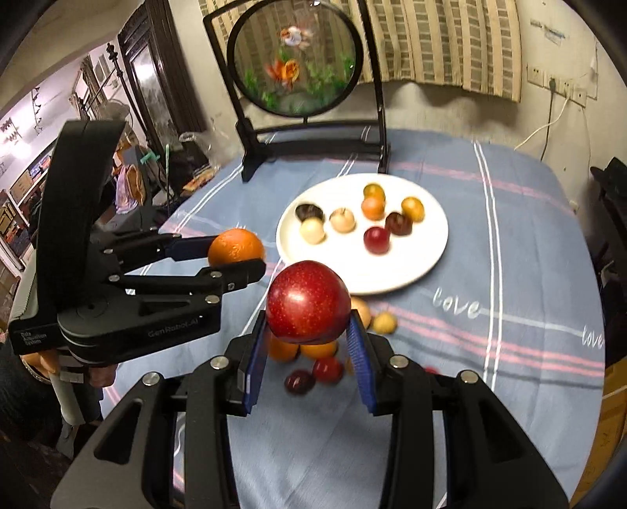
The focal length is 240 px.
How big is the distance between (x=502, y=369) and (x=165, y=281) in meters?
0.321

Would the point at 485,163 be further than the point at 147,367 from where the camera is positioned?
Yes

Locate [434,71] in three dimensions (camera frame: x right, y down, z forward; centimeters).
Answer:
(46.9, -69.8, 61.7)

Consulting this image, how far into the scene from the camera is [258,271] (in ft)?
0.558

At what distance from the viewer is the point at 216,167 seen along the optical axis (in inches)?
46.21

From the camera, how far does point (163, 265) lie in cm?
43.0

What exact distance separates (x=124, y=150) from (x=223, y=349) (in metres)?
2.271

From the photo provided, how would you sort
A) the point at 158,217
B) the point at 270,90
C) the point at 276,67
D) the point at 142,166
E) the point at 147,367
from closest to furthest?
the point at 147,367 < the point at 276,67 < the point at 270,90 < the point at 142,166 < the point at 158,217

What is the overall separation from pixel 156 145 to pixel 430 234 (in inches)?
80.27

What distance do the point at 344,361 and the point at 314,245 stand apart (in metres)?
0.182

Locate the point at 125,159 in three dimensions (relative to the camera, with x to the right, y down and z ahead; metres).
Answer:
(-1.653, -0.865, 1.551)

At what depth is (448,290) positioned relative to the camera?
27.0cm

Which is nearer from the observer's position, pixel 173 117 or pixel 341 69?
pixel 341 69

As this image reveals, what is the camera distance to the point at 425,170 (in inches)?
16.94

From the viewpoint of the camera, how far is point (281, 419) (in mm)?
218

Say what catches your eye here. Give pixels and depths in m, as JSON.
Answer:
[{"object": "red apple", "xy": [308, 302], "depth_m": 0.098}]

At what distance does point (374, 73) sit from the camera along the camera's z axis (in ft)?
1.119

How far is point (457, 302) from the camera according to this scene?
25.6 centimetres
